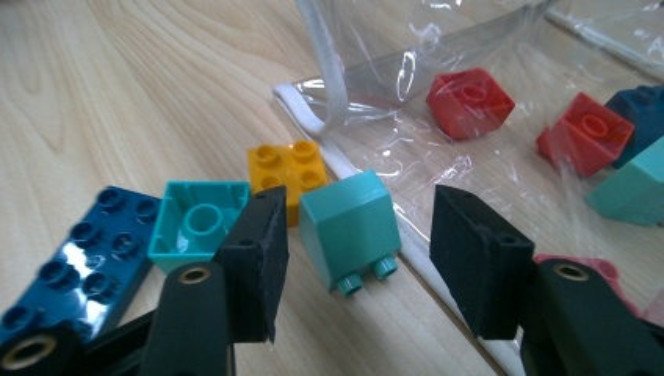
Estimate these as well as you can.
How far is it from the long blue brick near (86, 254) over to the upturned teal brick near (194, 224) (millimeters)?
41 mm
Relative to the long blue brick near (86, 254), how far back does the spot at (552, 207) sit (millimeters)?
43 mm
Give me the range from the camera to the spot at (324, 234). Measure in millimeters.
121 mm
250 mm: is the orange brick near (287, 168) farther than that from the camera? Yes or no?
No
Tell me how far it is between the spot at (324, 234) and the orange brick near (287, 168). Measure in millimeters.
39 mm
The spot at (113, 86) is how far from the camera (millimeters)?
190 mm
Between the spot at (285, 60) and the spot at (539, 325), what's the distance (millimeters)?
199 mm
